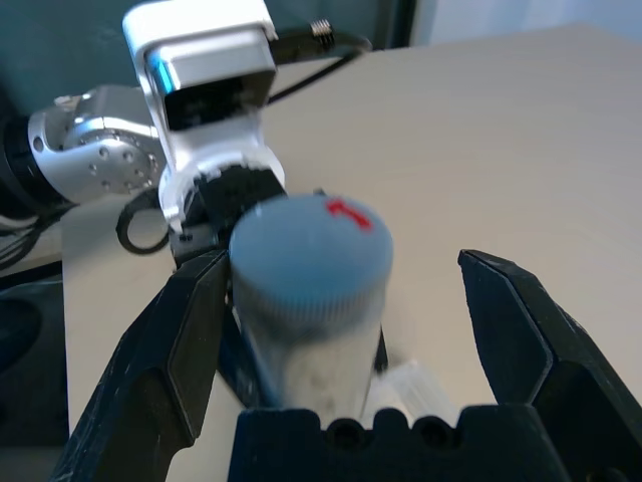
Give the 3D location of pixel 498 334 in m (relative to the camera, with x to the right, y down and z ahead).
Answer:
(0.046, 0.024, 0.099)

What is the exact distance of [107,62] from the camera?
4.105ft

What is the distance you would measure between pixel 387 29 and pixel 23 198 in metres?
1.656

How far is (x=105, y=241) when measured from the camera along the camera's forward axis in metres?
0.396

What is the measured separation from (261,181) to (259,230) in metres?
0.066

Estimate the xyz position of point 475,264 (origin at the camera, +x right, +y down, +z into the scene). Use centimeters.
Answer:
(4.6, 0.7, 11.3)

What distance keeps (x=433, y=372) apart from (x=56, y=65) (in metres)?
1.411

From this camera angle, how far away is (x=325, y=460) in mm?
56

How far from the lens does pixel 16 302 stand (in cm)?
108.5

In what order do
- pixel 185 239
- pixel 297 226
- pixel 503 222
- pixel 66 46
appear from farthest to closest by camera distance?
pixel 66 46
pixel 503 222
pixel 185 239
pixel 297 226

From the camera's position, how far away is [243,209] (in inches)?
6.80

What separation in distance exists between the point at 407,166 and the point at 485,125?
187 mm

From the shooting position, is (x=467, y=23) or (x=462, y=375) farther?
(x=467, y=23)

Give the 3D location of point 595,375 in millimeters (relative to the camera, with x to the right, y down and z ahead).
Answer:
(51, 25, 72)

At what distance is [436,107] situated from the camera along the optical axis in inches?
25.40

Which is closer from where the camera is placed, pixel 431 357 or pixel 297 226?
pixel 297 226

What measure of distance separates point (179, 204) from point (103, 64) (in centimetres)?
133.1

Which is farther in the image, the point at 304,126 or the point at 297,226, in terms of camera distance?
the point at 304,126

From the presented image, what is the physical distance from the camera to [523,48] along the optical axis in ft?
2.877

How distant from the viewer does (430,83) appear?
2.354 ft

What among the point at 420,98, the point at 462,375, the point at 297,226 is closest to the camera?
the point at 297,226

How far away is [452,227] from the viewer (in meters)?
0.433

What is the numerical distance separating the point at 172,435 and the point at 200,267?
0.041 m
